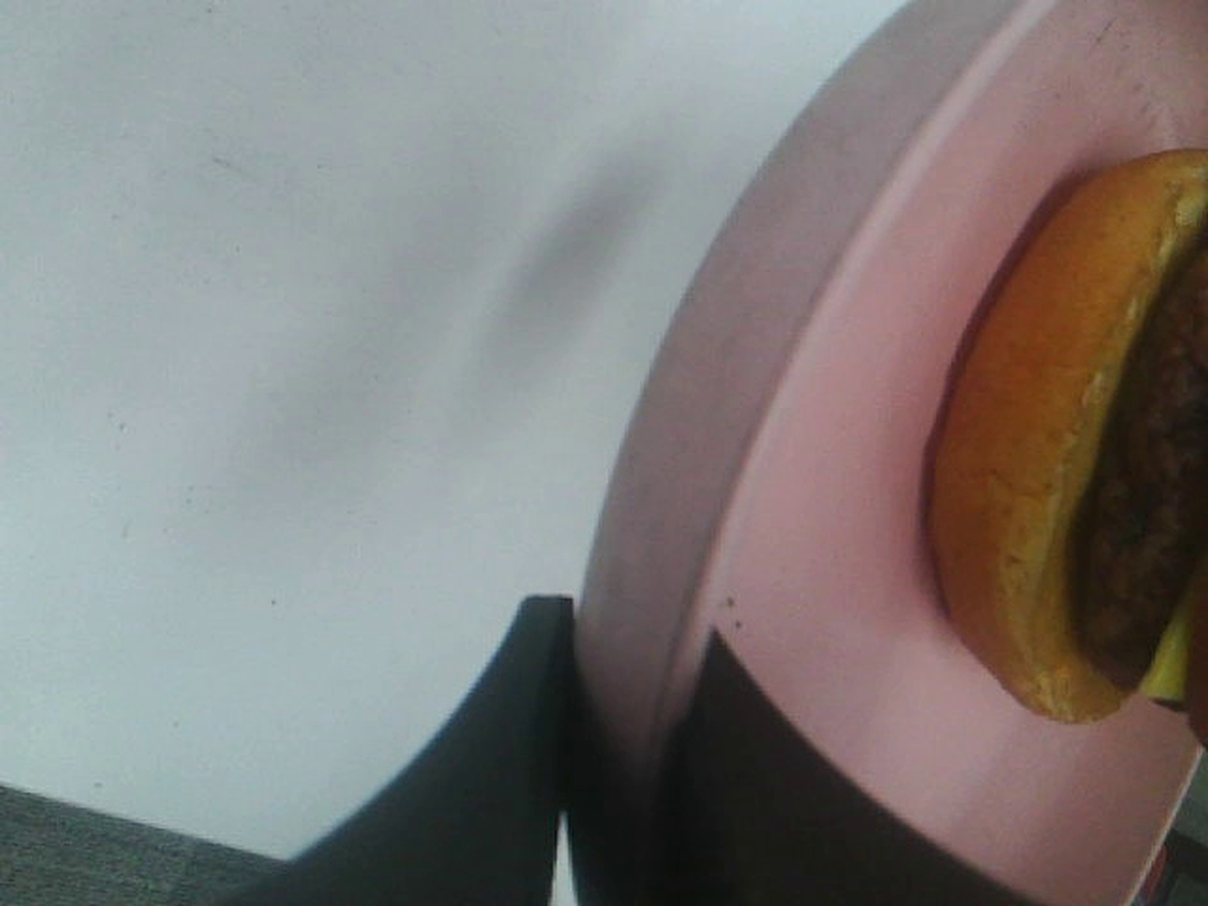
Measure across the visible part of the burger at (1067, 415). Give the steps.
True span ≈ 8.0 cm
Opposite edges: (1067, 195), (1067, 721)
Apparent span = 721 - 195 = 526 px
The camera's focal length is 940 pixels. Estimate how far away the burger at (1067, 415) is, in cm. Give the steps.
Distance from the camera = focal length × true span / apparent span = 940 × 8.0 / 526 = 14.3 cm
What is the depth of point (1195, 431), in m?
0.125
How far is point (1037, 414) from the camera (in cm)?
13.4
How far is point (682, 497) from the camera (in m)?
0.082
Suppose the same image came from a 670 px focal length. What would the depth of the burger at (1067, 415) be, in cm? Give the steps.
Distance from the camera = focal length × true span / apparent span = 670 × 8.0 / 526 = 10.2 cm
